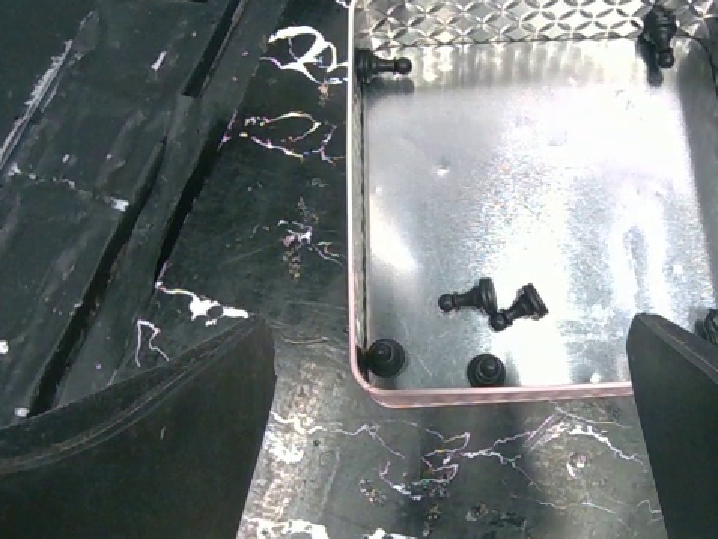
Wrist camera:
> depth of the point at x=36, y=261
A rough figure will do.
Looks like 317 millimeters.
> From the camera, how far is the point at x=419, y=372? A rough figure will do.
Its depth is about 272 millimeters.
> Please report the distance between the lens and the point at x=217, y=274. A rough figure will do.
Approximately 300 millimeters.
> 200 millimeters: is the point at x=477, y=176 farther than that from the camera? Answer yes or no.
Yes
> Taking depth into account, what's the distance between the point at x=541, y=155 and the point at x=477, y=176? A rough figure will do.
My estimate is 31 millimeters.
